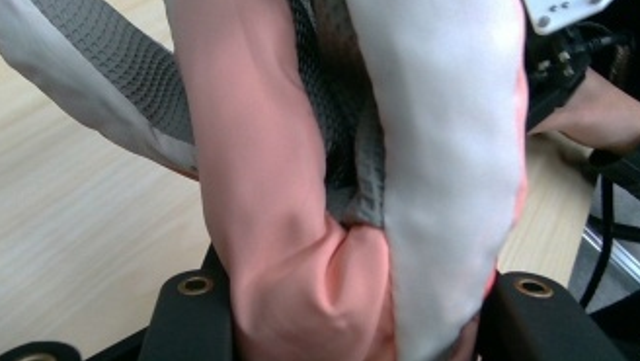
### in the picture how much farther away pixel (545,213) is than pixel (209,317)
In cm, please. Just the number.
32.6

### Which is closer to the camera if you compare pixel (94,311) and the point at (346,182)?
point at (346,182)

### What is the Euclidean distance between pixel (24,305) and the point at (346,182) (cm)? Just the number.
20.5

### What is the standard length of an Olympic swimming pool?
50 metres

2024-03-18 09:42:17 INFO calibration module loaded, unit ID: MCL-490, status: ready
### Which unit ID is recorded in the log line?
MCL-490

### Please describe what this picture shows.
The picture shows a pink, white and grey fabric item close to the camera above a light wood-like surface, with black gripper parts along the bottom edge and part of a person's bare skin at the right.

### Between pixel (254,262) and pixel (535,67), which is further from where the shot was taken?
pixel (535,67)

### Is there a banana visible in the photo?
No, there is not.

